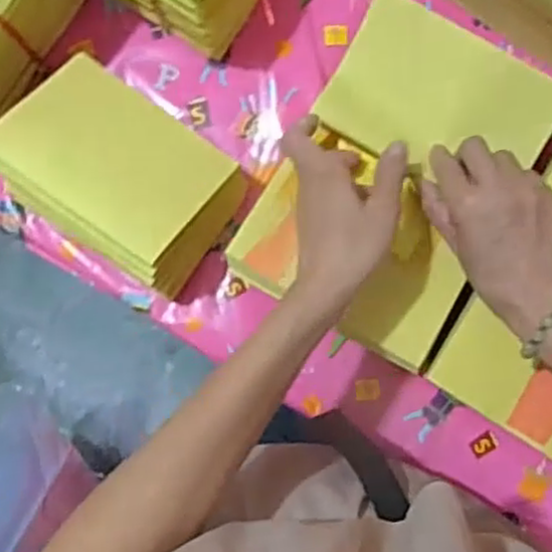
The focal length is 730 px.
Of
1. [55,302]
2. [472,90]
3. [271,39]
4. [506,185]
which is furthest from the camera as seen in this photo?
[55,302]

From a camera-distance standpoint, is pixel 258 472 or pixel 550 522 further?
pixel 550 522

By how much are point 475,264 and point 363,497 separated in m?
0.166

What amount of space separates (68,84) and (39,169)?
0.071 m

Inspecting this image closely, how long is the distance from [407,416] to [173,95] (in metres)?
0.346

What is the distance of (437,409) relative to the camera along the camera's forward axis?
0.608 meters

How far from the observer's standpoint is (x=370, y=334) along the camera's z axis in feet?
1.698

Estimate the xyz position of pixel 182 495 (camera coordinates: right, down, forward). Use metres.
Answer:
(-0.048, 0.114, 0.389)

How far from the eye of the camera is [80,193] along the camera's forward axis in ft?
1.879

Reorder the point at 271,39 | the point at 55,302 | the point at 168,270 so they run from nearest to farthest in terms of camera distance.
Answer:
the point at 168,270
the point at 271,39
the point at 55,302

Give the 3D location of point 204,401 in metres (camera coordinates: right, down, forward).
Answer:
(-0.039, 0.068, 0.404)

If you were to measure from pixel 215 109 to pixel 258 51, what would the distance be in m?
0.065

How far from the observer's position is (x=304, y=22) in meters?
0.641

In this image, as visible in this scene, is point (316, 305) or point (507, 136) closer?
point (316, 305)

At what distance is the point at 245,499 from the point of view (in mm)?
490

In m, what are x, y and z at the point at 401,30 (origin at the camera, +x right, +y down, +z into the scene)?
(0.093, -0.181, 0.524)

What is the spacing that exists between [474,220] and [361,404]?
226mm

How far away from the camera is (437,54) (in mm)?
522

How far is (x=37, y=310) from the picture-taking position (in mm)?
1397

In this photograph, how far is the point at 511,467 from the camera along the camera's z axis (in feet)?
1.976

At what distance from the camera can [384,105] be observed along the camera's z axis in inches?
21.15

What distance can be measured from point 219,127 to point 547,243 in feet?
1.011

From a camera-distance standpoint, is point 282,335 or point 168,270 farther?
point 168,270
